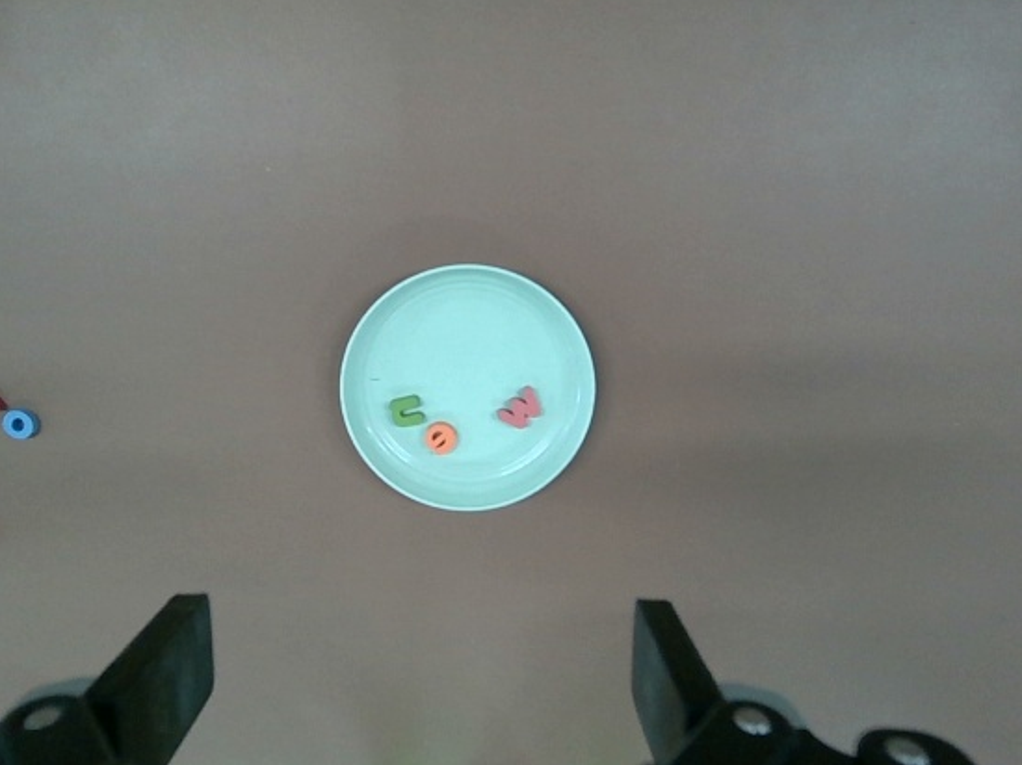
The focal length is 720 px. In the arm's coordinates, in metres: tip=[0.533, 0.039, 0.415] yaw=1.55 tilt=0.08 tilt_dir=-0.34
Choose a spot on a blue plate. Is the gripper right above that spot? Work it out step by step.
Blue plate: at (461, 337)
Spot straight below the gripper: (470, 331)
Offset right in the picture ≈ -0.007 m
Offset up in the picture ≈ -0.005 m
Picture right, in the arm's axes = (cos(yaw), sin(yaw)) = (cos(1.55), sin(1.55)) = (0.021, 1.000)
Picture up, in the arm's axes = (-sin(yaw), cos(yaw)) = (-1.000, 0.021)
Move = offset right * picture right + offset up * picture up = -0.007 * (0.021, 1.000) + (-0.005) * (-1.000, 0.021) = (0.005, -0.007) m
Target = tip + move = (0.533, 0.039) + (0.005, -0.007) = (0.538, 0.032) m
Distance to move = sqrt(0.005^2 + (-0.007)^2) = 0.009 m
Lined up (within 0.02 m)? 0.009 < 0.02, so yes
